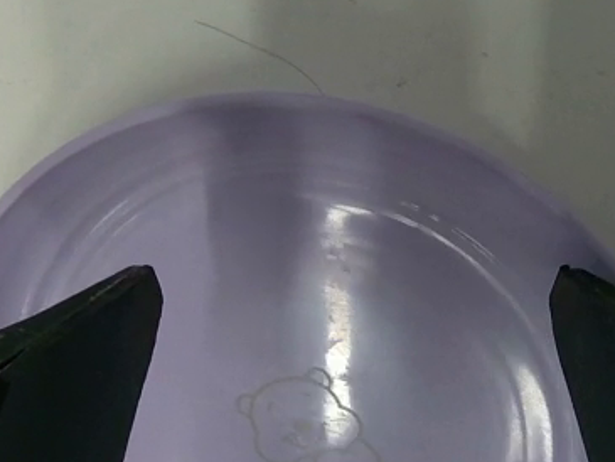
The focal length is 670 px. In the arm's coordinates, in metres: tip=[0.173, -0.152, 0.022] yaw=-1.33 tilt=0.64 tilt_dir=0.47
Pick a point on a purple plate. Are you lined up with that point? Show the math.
Purple plate: pixel (354, 430)
Going straight down, the gripper lands at: (363, 261)
Gap right in the picture ≈ -0.002 m
Gap up in the picture ≈ -0.047 m
Picture right, in the arm's axes = (cos(yaw), sin(yaw)) = (cos(-1.33), sin(-1.33)) = (0.238, -0.971)
Picture up, in the arm's axes = (-sin(yaw), cos(yaw)) = (0.971, 0.238)
Move = gap right × picture right + gap up × picture up = -0.002 × (0.238, -0.971) + (-0.047) × (0.971, 0.238) = (-0.046, -0.009) m
Target = tip + move = (0.173, -0.152) + (-0.046, -0.009) = (0.127, -0.161) m
Distance to move = √((-0.046)² + (-0.009)²) = 0.047 m
Lined up (within 0.02 m)? 0.047 ≥ 0.02, so no
